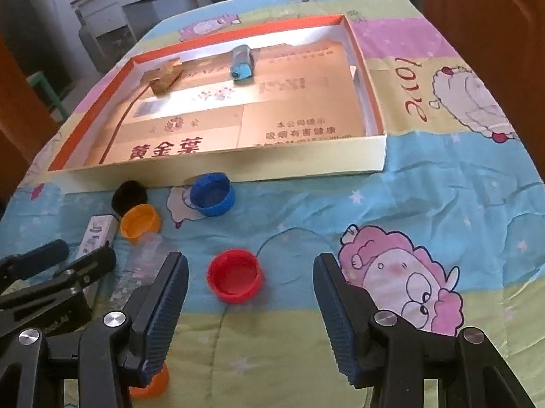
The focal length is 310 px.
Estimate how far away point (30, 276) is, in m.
0.18
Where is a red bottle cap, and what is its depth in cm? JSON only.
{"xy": [235, 278], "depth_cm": 17.1}
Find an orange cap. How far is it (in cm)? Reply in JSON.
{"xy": [141, 220], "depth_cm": 21.7}
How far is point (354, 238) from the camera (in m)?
0.17
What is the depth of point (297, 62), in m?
0.31
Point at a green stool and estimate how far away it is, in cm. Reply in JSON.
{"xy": [36, 78], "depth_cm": 126.8}
